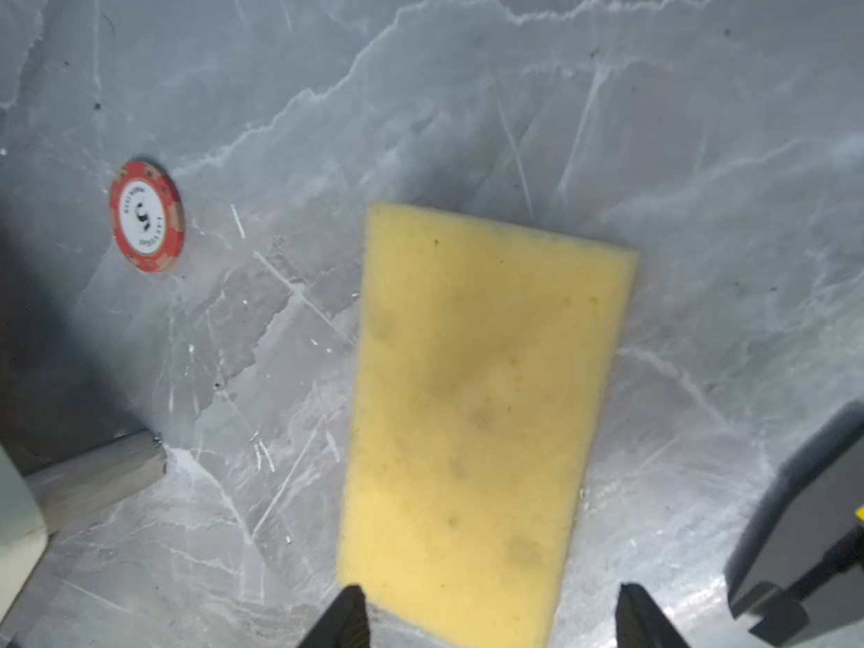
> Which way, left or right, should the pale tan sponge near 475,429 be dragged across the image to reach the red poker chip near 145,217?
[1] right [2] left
2
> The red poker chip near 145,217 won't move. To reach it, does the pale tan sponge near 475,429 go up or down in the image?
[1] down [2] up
2
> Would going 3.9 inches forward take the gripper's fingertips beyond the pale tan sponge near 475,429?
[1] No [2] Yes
2
